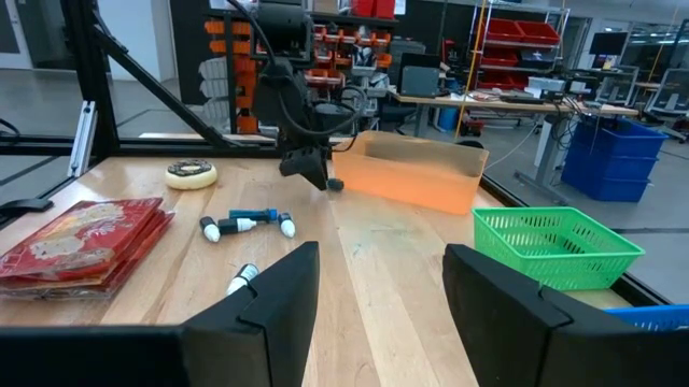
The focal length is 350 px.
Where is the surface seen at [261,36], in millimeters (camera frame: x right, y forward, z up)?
(-97, 399, 185)

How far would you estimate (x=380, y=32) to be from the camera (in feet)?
7.244

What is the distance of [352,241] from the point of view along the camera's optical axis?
460 mm

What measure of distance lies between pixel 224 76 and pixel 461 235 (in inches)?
100.92

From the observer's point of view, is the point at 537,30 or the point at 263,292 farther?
the point at 537,30

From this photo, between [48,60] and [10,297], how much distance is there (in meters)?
5.831

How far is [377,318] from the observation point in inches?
13.15

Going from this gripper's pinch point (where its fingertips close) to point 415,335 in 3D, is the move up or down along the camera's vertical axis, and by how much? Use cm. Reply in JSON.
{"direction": "down", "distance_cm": 10.9}

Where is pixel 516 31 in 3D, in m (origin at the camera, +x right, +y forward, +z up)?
(2.209, 4.486, 2.139)

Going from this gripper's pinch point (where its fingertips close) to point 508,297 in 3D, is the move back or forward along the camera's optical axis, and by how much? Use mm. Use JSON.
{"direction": "back", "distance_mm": 39}

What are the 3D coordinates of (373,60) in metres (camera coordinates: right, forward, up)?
(0.174, 2.222, 0.867)

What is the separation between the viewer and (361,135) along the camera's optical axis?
724 millimetres

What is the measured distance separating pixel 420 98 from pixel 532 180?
5.281 ft

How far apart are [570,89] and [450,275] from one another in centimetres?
340.0

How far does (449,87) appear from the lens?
8.824 feet

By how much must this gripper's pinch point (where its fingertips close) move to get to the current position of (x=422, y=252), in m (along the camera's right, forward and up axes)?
(0.088, 0.340, -0.053)

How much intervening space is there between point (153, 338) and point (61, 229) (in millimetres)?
432

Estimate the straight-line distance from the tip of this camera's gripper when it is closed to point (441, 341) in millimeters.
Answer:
245

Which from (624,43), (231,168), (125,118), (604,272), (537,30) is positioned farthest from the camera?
(537,30)

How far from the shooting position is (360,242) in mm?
458

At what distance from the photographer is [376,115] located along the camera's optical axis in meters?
2.415

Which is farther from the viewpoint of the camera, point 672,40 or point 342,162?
point 672,40

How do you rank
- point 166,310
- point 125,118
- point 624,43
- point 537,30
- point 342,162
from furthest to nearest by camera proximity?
point 537,30
point 624,43
point 125,118
point 342,162
point 166,310

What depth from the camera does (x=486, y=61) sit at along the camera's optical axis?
15.310 feet

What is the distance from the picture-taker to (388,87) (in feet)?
7.713

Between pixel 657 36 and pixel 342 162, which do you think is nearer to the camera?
pixel 342 162

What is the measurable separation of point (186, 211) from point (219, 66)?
2433mm
